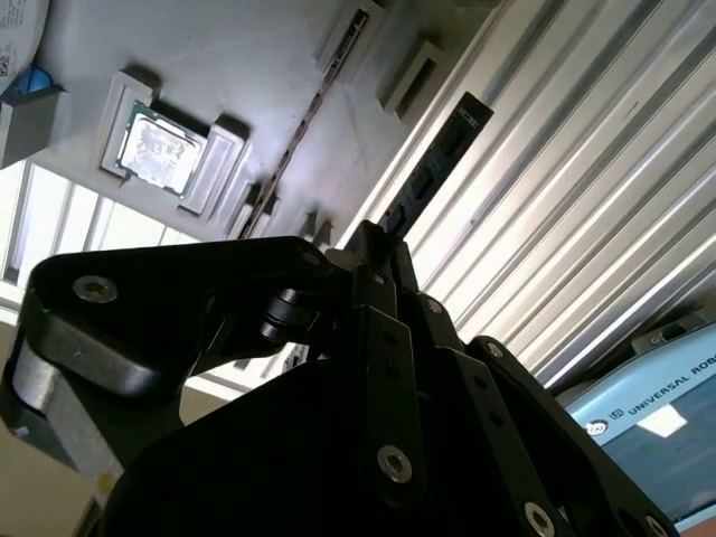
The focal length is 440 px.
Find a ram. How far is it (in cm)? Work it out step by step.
Location: (434, 168)
Edges: (389, 233), (479, 102)
Size in the image = sqrt((479 - 389)**2 + (233 - 102)**2) = 159 px
Actual size ~ 4.9 cm
Distance = focal length * actual size / size in the image = 440 * 4.9 / 159 = 13.6 cm
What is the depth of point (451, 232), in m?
0.271
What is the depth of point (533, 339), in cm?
32.0
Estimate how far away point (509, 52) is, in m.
0.218
